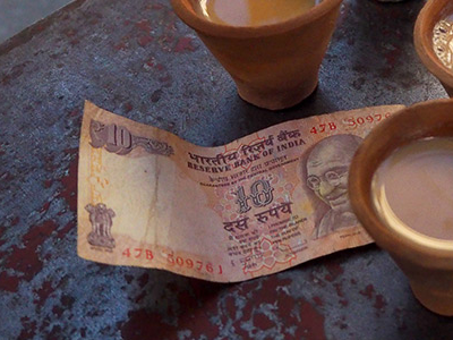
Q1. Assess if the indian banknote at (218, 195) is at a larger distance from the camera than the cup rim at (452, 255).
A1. yes

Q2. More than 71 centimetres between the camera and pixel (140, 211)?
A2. no

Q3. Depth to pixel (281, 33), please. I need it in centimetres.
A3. The camera is 35.4 centimetres from pixel (281, 33).

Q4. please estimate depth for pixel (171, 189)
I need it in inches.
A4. Estimated at 14.5 inches.

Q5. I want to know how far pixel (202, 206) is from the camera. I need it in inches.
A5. About 14.5 inches from the camera.

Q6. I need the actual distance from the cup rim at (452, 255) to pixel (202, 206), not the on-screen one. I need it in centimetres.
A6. 11.8 centimetres or so.

